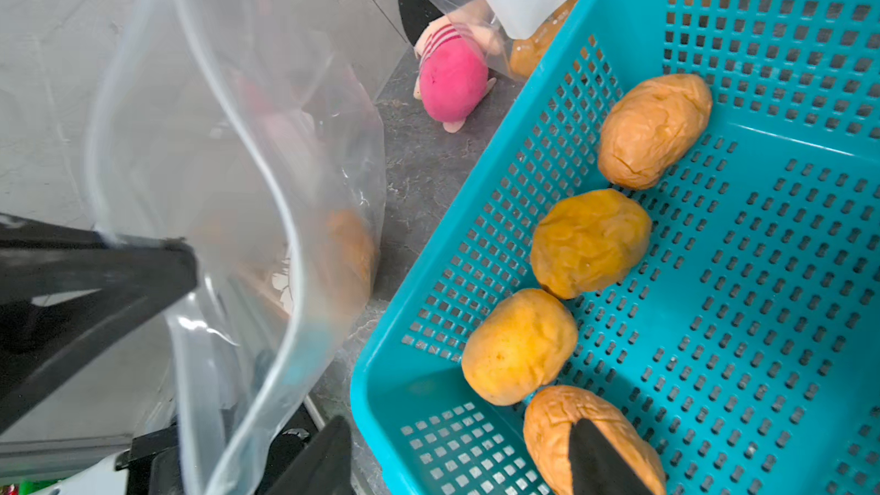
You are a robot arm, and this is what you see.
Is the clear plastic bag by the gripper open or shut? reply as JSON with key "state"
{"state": "open"}
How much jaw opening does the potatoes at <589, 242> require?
3.3 inches.
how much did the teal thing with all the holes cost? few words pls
Can't tell from the photo
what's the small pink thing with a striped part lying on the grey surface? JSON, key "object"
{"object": "plush toy"}
